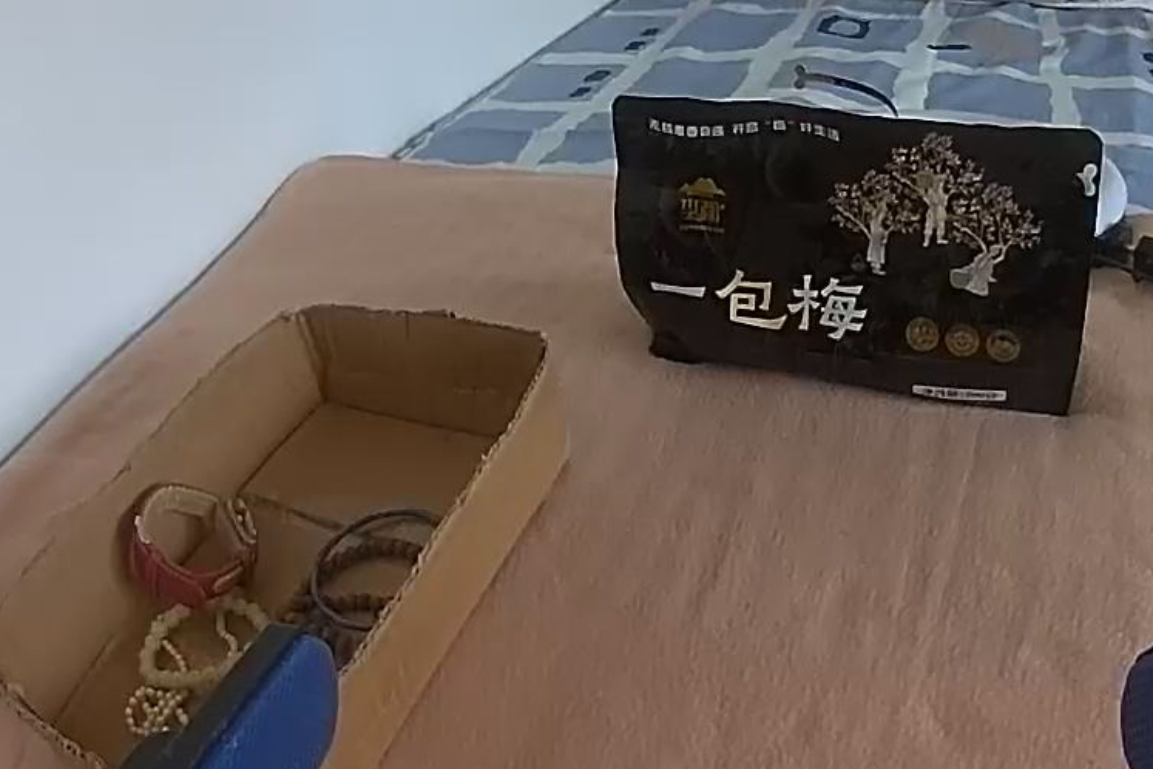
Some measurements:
Which one is deeper in the image, the black snack pouch at x=863, y=249 or the red watch at x=212, y=576? Format: JSON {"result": "black snack pouch"}
I need the length of the black snack pouch at x=863, y=249. Measure in centimeters. Format: JSON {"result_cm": 23.4}
Give me the depth of the cardboard box at x=340, y=416. Measure in centimeters. Format: JSON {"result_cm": 48.4}
